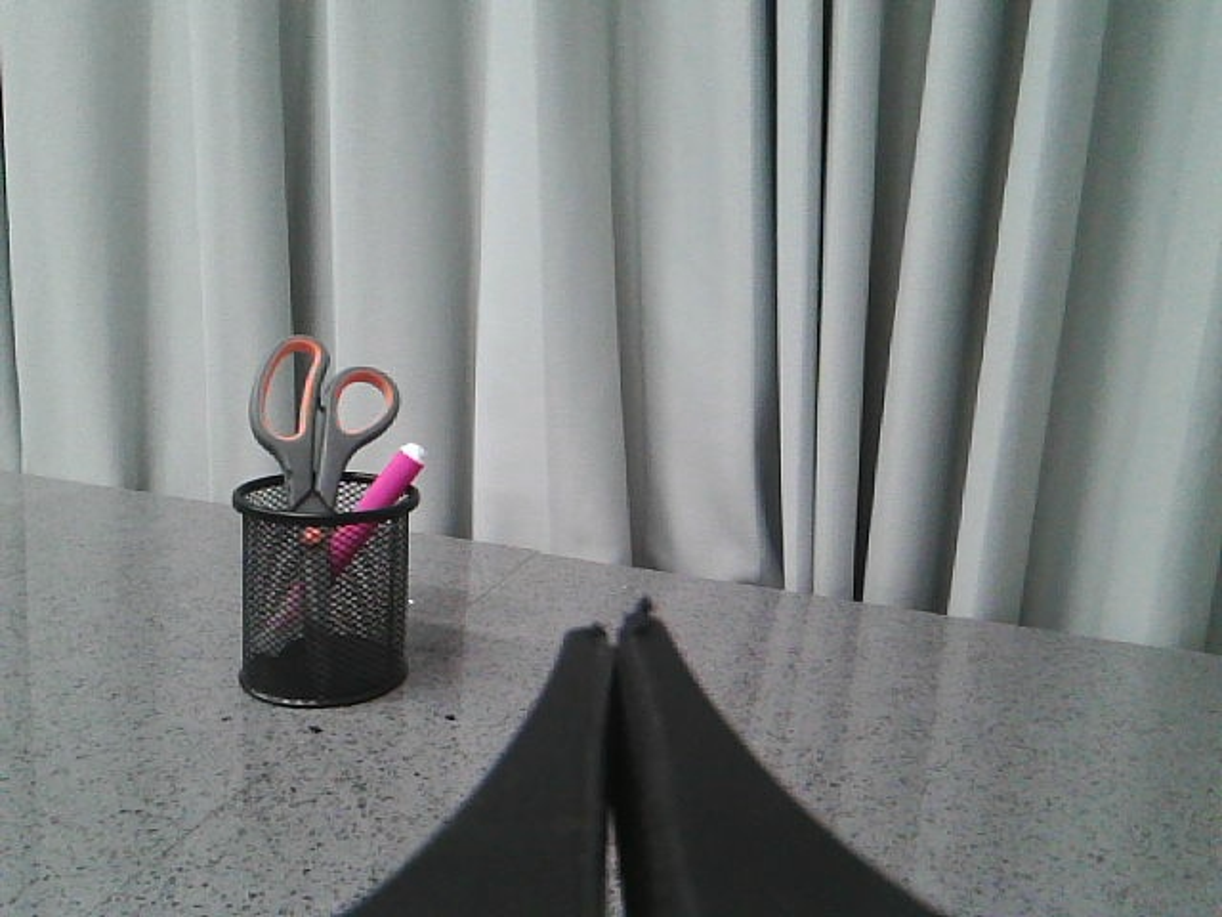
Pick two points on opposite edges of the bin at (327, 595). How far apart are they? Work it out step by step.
Physical size: about 9.3 cm
Opposite edges: (327, 517), (333, 706)
Apparent size = sqrt((333 - 327)^2 + (706 - 517)^2) = 189 px
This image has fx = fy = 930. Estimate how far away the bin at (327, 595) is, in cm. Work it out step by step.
Depth = focal length * physical size / apparent size = 930 * 9.3 / 189 = 45.8 cm
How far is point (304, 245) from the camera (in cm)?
76.1
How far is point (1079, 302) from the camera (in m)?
0.635
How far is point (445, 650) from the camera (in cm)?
52.8
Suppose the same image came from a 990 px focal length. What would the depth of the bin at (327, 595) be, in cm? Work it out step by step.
Depth = focal length * physical size / apparent size = 990 * 9.3 / 189 = 48.7 cm
